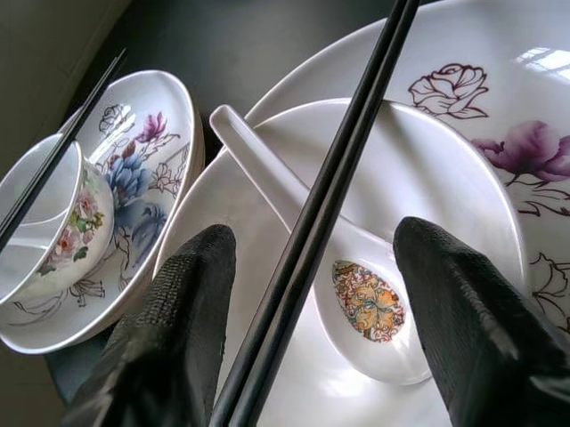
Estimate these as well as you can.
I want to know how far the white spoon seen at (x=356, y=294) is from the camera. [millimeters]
156 mm
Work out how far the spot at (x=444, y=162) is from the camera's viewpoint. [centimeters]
12.6 cm
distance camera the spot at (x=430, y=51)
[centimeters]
17.1 cm
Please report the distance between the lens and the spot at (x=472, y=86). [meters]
0.163 m
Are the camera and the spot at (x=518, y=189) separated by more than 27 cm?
no
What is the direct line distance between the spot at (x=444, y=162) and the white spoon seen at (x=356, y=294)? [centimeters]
6.6 cm
